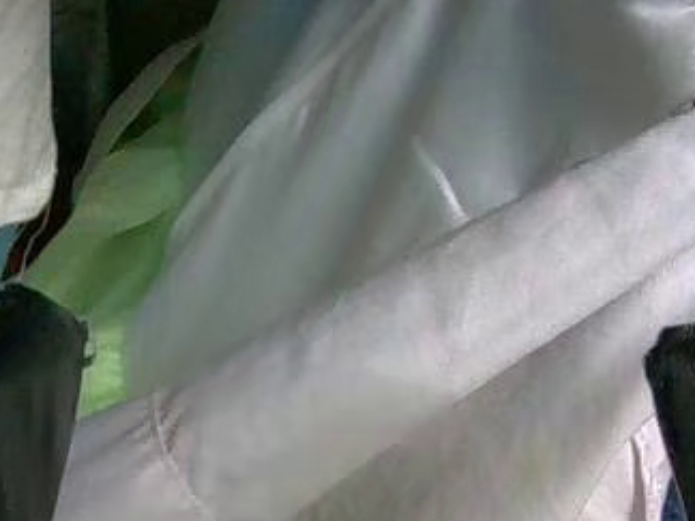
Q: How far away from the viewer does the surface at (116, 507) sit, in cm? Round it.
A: 15 cm.
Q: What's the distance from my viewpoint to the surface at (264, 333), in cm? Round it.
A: 16 cm.
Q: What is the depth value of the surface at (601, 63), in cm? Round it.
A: 19 cm.
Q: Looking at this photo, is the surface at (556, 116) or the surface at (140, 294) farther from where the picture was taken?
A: The surface at (140, 294).
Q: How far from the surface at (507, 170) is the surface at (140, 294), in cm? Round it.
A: 21 cm.
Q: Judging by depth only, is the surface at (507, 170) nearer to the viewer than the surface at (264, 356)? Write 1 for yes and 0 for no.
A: 0
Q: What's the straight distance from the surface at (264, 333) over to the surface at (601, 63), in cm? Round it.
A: 9 cm.
